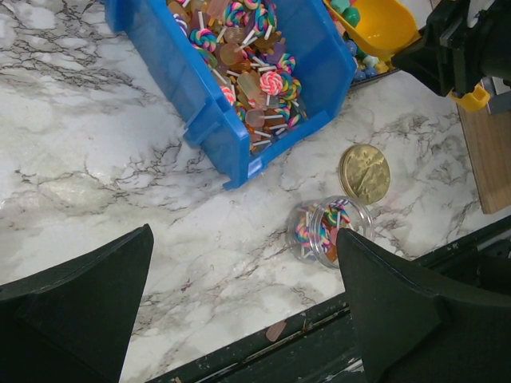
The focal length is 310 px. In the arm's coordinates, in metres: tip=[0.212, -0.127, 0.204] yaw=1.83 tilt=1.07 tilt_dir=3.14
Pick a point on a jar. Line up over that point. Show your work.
Jar: pixel (313, 219)
Spot straight below the gripper: (172, 237)
Offset right in the image ~ 0.139 m
Offset up in the image ~ 0.019 m
Image right, in the arm's axes = (cos(yaw), sin(yaw)) = (cos(1.83), sin(1.83)) = (-0.256, 0.967)
Image up, in the arm's axes = (-sin(yaw), cos(yaw)) = (-0.967, -0.256)
Move = offset right * image right + offset up * image up = 0.139 * (-0.256, 0.967) + 0.019 * (-0.967, -0.256) = (-0.054, 0.130) m
Goal = tip + move = (0.212, -0.127) + (-0.054, 0.130) = (0.158, 0.003) m
Length of the move = sqrt((-0.054)**2 + 0.130**2) = 0.141 m
Lined up to begin with (within 0.02 m)? 0.141 >= 0.02, so no
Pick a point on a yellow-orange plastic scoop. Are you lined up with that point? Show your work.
Yellow-orange plastic scoop: pixel (386, 29)
Spot straight below the gripper: (172, 237)
Offset right in the image ~ 0.217 m
Offset up in the image ~ 0.237 m
Image right, in the arm's axes = (cos(yaw), sin(yaw)) = (cos(1.83), sin(1.83)) = (-0.256, 0.967)
Image up, in the arm's axes = (-sin(yaw), cos(yaw)) = (-0.967, -0.256)
Move = offset right * image right + offset up * image up = 0.217 * (-0.256, 0.967) + 0.237 * (-0.967, -0.256) = (-0.285, 0.149) m
Goal = tip + move = (0.212, -0.127) + (-0.285, 0.149) = (-0.073, 0.022) m
Length of the move = sqrt((-0.285)**2 + 0.149**2) = 0.322 m
Lined up (within 0.02 m)? 0.322 >= 0.02, so no
